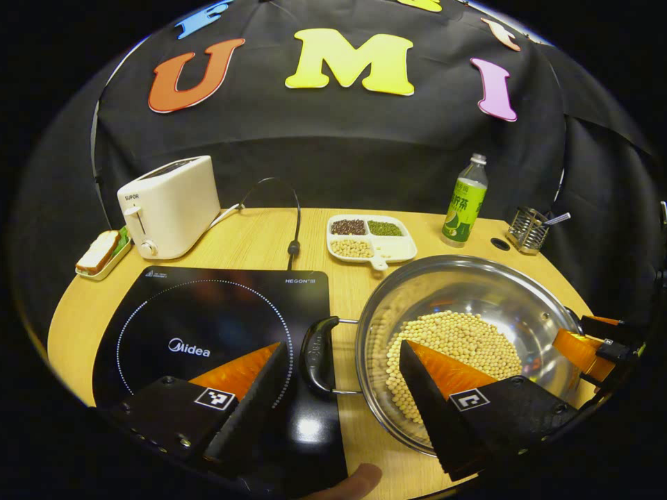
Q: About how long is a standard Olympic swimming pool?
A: A standard Olympic swimming pool is 50 meters long.
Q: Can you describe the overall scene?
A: A wooden table in front of a black cloth backdrop holds a black Midea cooktop, a white toaster, a bottle with a green label and a large metal pan of pale yellow beans. A divided white dish and a small metal holder sit further back, and colorful letters decorate the backdrop. Two gripper jaws with orange parts reach in from the bottom.
Q: Is point (426, 385) farther from the camera than the tabletop located at (255, 239)? Write 1 for yes and 0 for no.
A: 0
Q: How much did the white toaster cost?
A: I can't tell what the toaster cost from the photo.
Q: Estimate the camera's range to the pot located at (463, 291).
A: 23.3 cm
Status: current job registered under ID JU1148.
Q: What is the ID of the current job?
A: The current job's ID is JU1148.
Q: The induction cooktop located at (212, 326) is less than 7.6 cm from camera, true? Write 1 for yes and 0 for no.
A: 0
Q: is the camera less than 20 cm away from point (215, 232)
Write 1 for yes and 0 for no.
A: 0
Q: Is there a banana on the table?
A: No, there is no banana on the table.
